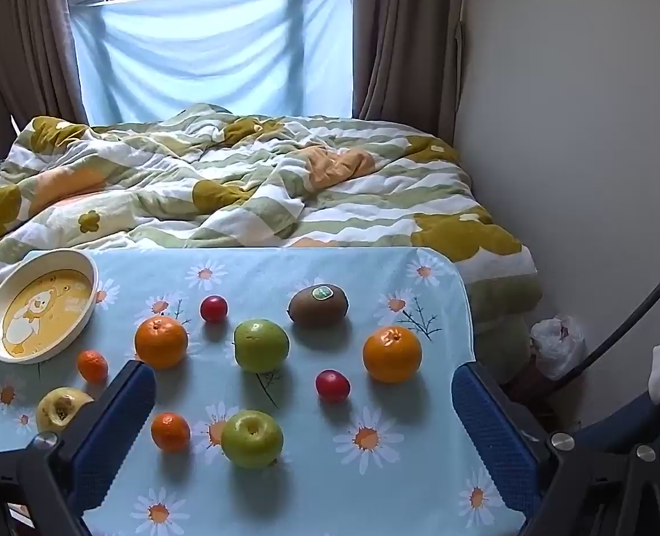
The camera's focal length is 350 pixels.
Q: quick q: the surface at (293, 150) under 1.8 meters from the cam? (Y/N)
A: Y
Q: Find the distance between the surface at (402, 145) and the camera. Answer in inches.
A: 44
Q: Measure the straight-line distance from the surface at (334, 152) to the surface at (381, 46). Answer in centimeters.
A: 55
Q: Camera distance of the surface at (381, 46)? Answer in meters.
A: 1.20
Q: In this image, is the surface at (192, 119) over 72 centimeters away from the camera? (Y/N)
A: Y
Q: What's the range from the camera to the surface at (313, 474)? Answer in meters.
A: 0.27
